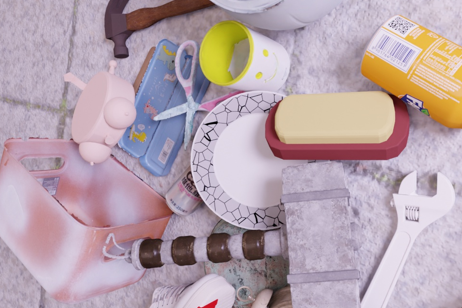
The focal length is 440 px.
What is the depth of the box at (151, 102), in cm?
73.2
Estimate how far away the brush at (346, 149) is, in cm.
53.1
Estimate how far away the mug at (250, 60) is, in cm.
59.4
